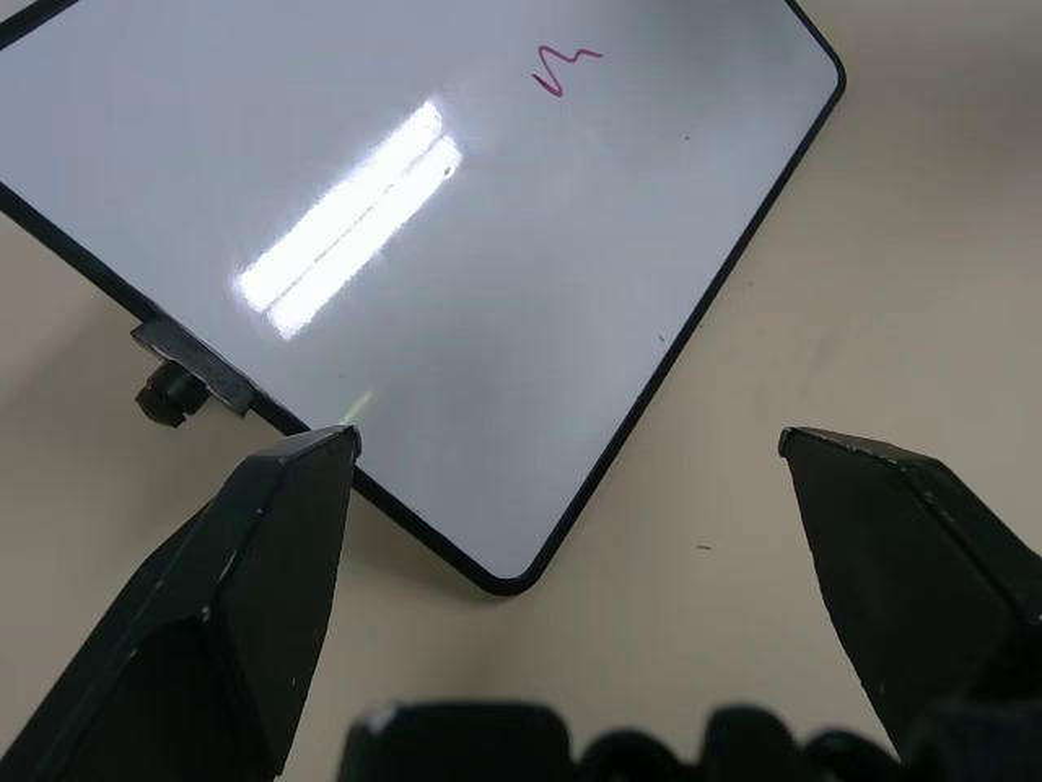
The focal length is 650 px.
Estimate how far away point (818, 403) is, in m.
0.197
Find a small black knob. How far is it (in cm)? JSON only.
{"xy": [163, 395], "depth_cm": 13.2}
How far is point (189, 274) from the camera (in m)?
0.144
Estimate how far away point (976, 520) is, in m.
0.067
